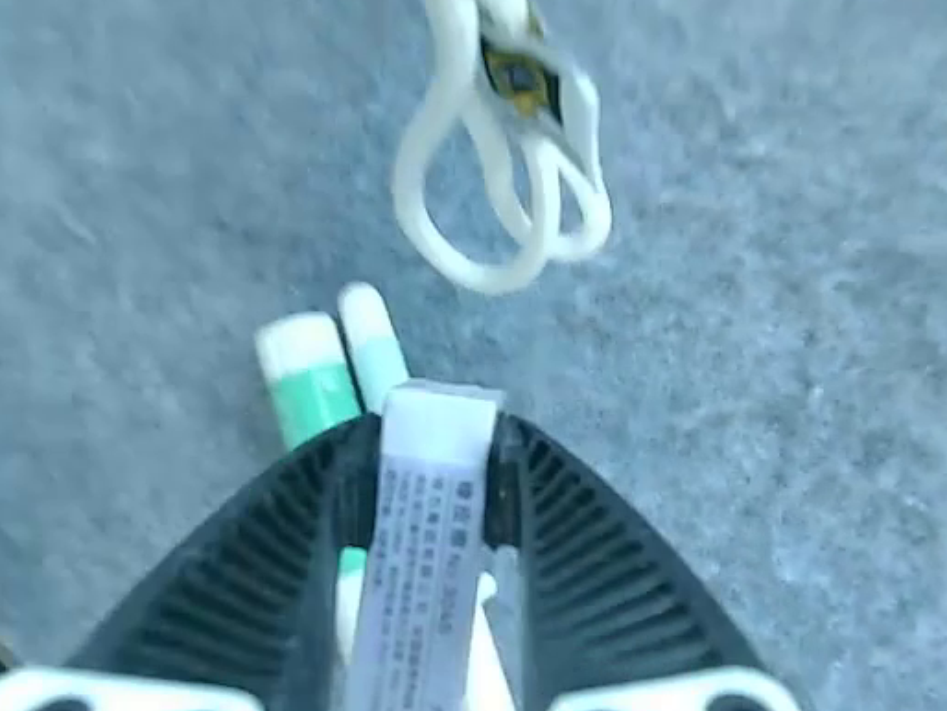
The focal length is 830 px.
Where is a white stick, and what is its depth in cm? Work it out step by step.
Pixel: (441, 415)
Edges: (370, 549), (480, 564)
Apparent span = √((480 − 370)² + (564 − 549)²) = 111 px
True span ≈ 1.6 cm
Depth = focal length × true span / apparent span = 830 × 1.6 / 111 = 12.0 cm
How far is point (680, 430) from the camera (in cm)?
19.4
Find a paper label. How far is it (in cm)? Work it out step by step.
Pixel: (420, 577)
Edges: (370, 549), (481, 565)
Apparent span = √((481 − 370)² + (565 − 549)²) = 112 px
True span ≈ 1.6 cm
Depth = focal length × true span / apparent span = 830 × 1.6 / 112 = 11.9 cm
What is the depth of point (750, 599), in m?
0.186
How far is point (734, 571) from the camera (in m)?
0.187
